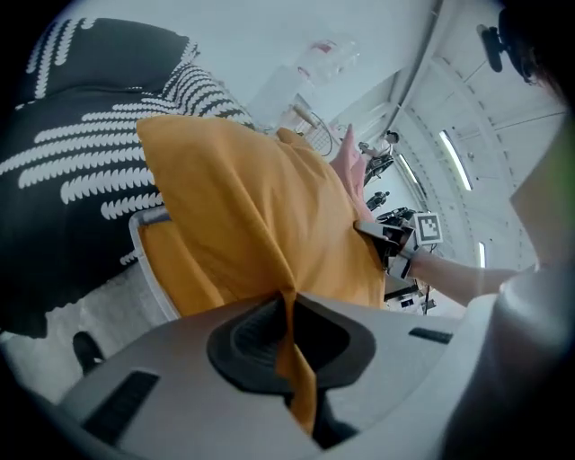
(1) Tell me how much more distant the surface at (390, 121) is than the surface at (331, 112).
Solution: 1.58 metres
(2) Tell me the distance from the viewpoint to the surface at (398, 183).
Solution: 4.46 metres
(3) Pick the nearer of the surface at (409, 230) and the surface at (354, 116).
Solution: the surface at (409, 230)
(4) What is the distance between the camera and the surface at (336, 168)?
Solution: 0.87 metres
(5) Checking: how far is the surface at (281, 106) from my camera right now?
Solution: 0.72 metres
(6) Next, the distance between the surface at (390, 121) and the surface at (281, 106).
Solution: 4.91 metres
